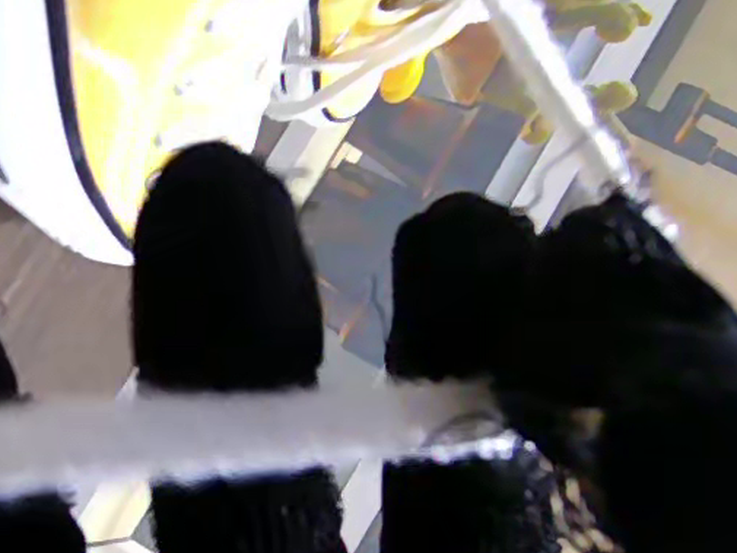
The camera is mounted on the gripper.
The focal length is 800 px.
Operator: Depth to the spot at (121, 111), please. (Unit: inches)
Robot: 6.2 in.
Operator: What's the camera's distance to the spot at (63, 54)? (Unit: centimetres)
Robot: 13.9 cm.
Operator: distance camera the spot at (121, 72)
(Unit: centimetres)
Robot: 14.6 cm.
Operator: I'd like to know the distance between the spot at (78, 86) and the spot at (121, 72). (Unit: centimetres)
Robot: 0.9 cm.
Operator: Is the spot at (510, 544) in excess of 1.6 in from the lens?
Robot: Yes.
